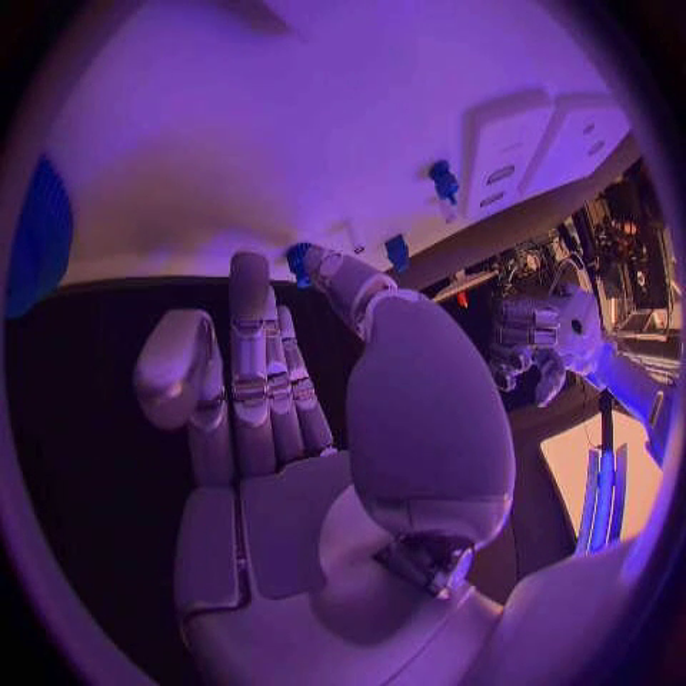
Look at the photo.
The surface at <349, 159> or the surface at <299, 256>, which one's closer?
Answer: the surface at <349, 159>
Can you tell if the surface at <428, 245> is more than 12 inches away from the camera?
Answer: no
Looking at this photo, is the surface at <466, 193> or the surface at <317, 193> farther from where the picture was taken?
Answer: the surface at <466, 193>
